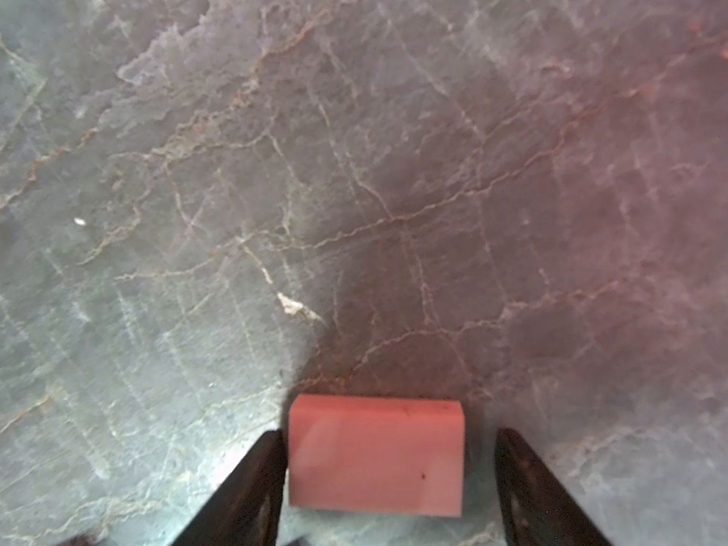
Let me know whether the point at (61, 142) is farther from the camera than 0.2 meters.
No.
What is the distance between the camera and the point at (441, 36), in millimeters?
Roughly 88 millimeters.
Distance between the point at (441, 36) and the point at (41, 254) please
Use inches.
Roughly 4.9 inches.
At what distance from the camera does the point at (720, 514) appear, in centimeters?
Roughly 9.4 centimeters.
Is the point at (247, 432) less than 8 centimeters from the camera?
No.
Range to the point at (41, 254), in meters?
Roughly 0.107 meters.
